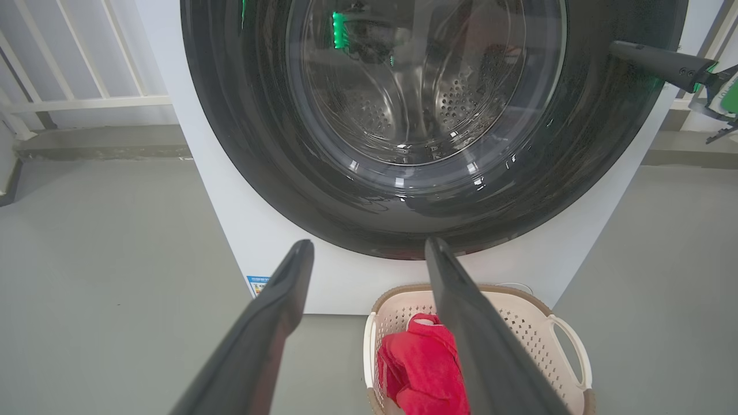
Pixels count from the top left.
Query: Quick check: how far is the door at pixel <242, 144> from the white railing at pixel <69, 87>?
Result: 51.2in.
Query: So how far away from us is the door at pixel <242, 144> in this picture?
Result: 13.2in.
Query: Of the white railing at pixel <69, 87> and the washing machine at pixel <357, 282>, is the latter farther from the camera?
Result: No.
